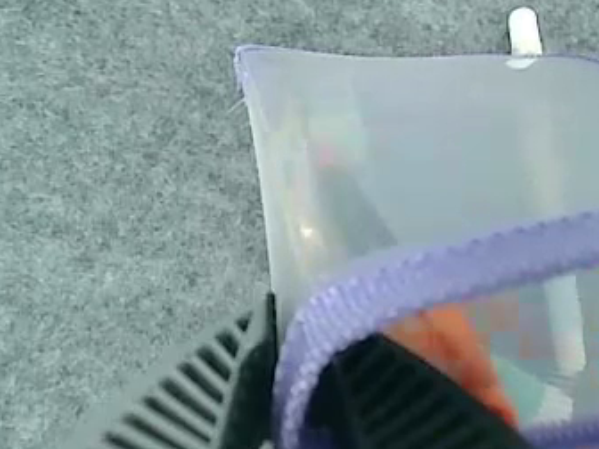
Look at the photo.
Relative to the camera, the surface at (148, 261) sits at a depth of 11.2 inches.
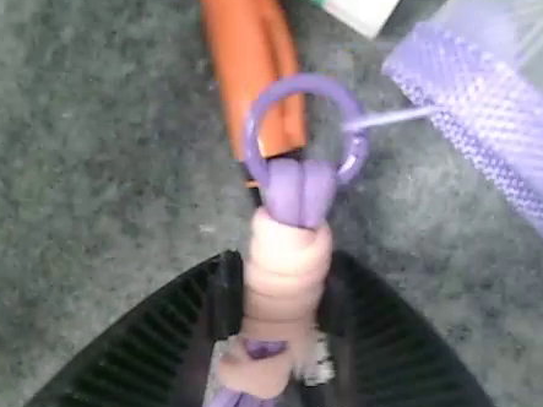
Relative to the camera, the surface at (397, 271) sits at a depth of 5.0 inches.
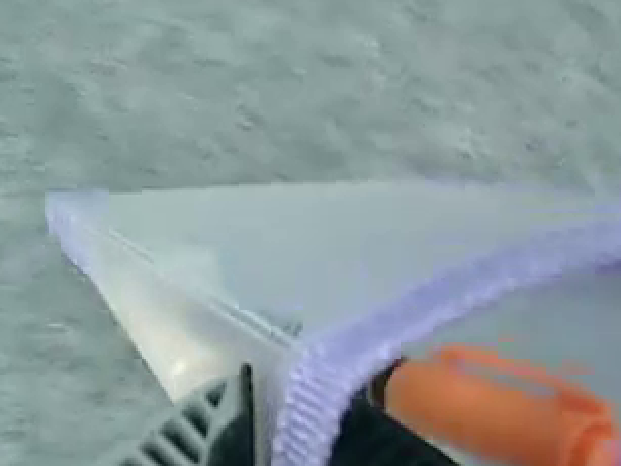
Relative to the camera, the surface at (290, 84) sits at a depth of 13.2 inches.
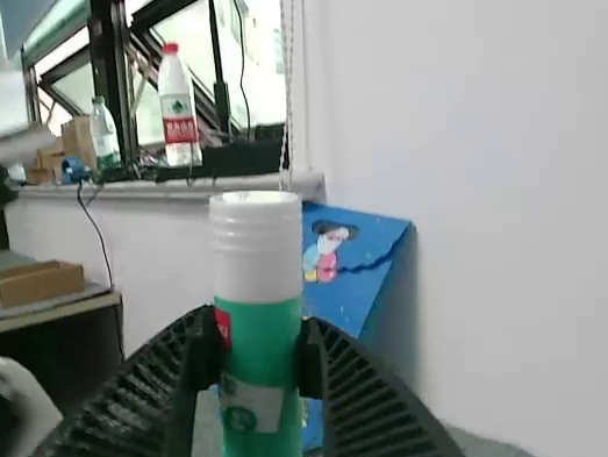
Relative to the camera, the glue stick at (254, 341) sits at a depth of 4.8 inches.
